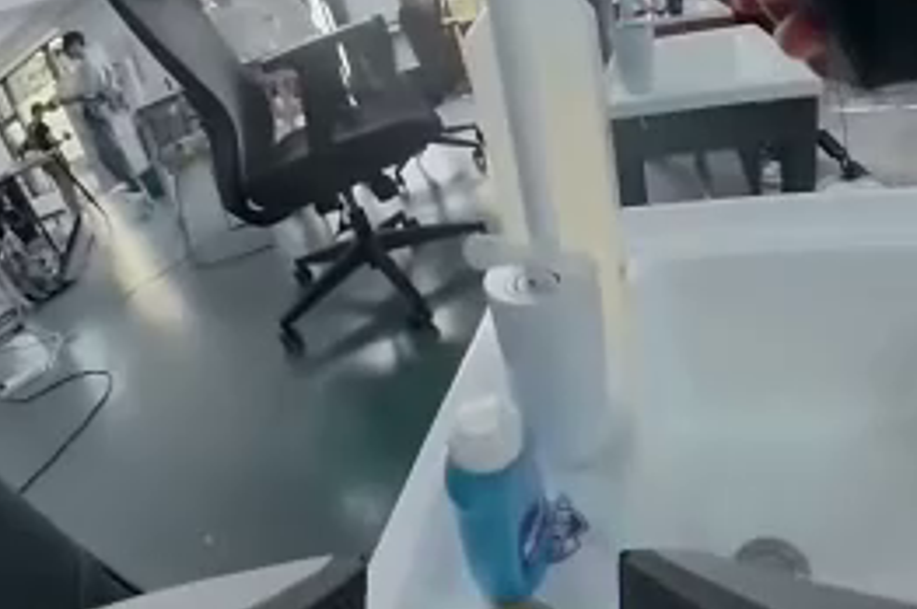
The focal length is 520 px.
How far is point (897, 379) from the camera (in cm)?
39.1
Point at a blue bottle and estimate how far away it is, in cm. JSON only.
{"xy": [495, 484], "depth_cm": 18.2}
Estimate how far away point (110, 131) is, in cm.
367.2
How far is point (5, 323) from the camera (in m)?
2.483
